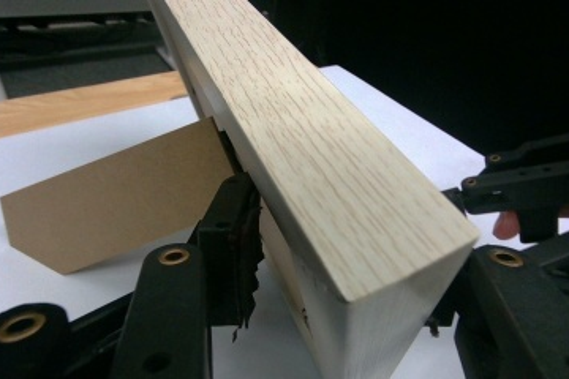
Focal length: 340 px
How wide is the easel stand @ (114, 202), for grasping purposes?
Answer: I'd put it at 2.3 inches.
